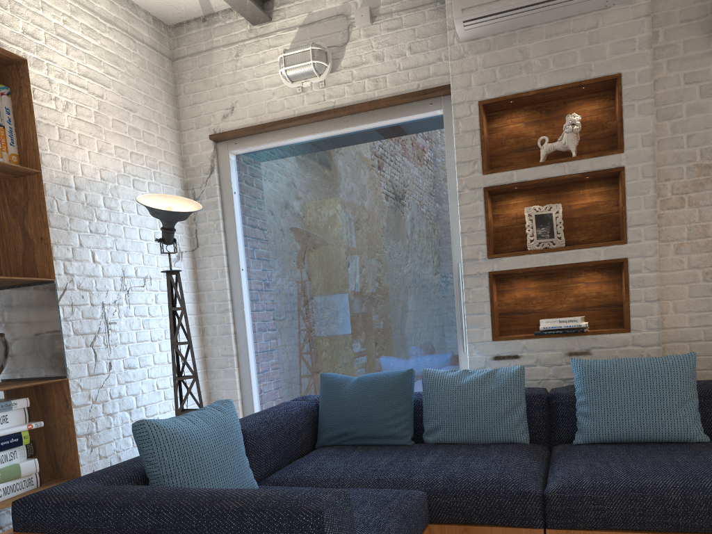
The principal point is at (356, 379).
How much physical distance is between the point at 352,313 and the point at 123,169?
156cm

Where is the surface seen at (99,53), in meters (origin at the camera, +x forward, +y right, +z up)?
(3.30, -1.40, 1.78)

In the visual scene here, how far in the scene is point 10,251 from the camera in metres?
2.49

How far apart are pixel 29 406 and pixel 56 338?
13.3 inches

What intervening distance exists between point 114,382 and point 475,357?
1.98 m

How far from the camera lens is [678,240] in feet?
10.1

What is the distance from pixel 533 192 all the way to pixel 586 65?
631 mm

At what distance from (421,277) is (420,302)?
0.15m

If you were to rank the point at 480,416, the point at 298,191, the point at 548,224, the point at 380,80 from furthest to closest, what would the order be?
the point at 298,191
the point at 380,80
the point at 548,224
the point at 480,416

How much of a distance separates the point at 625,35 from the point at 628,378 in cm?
165

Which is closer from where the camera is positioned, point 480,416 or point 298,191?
point 480,416

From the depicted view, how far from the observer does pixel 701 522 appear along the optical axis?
2.06 m

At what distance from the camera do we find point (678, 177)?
3.04 metres

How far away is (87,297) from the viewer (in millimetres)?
3154

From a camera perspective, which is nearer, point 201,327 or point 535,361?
point 535,361

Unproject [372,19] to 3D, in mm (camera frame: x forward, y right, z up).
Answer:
(3459, 93, 2059)

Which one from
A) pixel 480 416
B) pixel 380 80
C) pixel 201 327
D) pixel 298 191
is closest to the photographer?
pixel 480 416

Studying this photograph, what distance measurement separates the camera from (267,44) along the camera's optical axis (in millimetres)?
3687

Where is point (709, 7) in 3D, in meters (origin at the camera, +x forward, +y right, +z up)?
(2.91, 1.70, 1.79)

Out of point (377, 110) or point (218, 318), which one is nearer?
point (377, 110)

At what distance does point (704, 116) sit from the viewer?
2974 millimetres

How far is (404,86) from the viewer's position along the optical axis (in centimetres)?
344

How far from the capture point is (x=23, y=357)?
2543 millimetres
